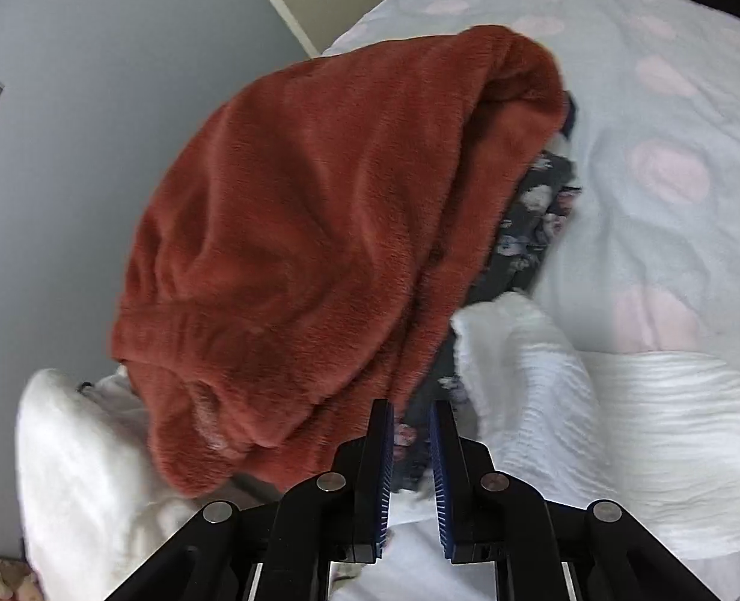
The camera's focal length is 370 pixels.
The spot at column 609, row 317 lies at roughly 225 mm from the camera.
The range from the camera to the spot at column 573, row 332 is 241 mm.
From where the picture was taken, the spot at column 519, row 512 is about 61 mm away.
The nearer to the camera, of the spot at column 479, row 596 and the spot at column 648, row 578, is the spot at column 648, row 578.
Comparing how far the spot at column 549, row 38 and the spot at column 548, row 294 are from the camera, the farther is the spot at column 549, row 38.
